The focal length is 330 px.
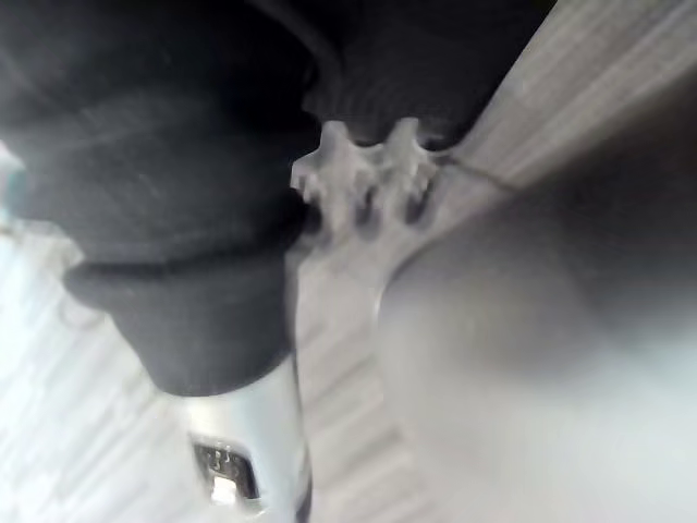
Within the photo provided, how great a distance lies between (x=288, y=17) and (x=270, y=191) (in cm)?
3.2

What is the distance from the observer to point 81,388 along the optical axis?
3.073ft

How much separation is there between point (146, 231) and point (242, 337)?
0.105ft

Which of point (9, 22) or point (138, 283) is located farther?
point (138, 283)

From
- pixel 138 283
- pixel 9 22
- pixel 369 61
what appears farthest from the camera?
pixel 369 61

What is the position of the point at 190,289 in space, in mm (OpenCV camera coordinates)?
(-32, 3, 70)

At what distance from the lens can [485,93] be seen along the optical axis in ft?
0.434

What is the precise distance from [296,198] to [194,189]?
0.073 feet

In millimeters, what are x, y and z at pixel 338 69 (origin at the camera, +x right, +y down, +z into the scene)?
(-1, -52, 83)

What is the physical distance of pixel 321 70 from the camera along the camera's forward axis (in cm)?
7.9

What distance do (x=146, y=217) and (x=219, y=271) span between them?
1.7cm

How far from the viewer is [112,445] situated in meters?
0.912

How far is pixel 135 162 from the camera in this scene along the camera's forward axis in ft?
0.185

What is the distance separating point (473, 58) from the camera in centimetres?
9.9

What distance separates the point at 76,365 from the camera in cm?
93.6

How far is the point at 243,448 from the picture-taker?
0.093m

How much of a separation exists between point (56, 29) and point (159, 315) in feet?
0.168

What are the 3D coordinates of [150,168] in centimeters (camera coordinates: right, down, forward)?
(-3.3, -1.8, 5.7)

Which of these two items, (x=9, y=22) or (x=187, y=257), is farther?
(x=187, y=257)

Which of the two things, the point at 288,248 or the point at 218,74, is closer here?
the point at 218,74

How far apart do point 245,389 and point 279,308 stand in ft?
0.076

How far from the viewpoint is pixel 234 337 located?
0.079 meters

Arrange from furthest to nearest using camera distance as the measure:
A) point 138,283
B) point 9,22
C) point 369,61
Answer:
point 369,61 > point 138,283 > point 9,22
